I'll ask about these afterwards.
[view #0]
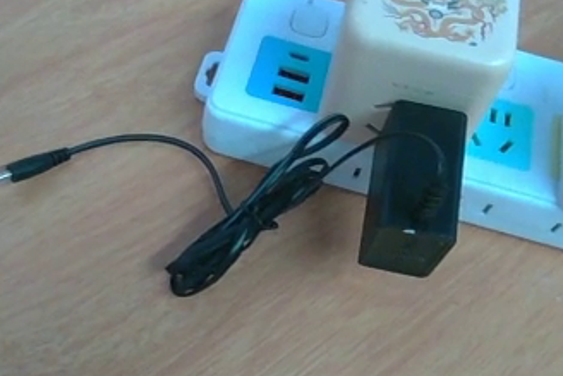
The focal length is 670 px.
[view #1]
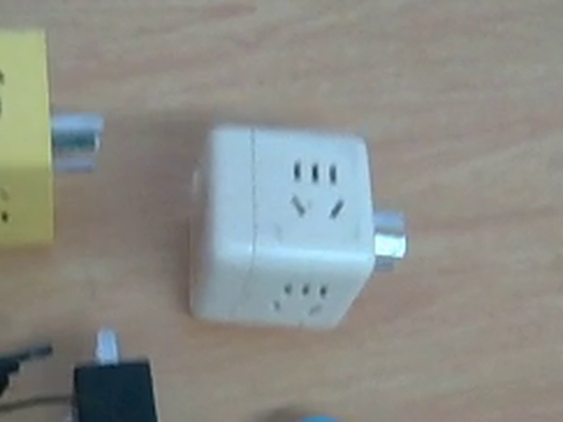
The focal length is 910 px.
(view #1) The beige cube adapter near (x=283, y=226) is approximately 6.0cm in width.
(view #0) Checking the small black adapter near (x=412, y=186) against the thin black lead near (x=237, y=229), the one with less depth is the small black adapter.
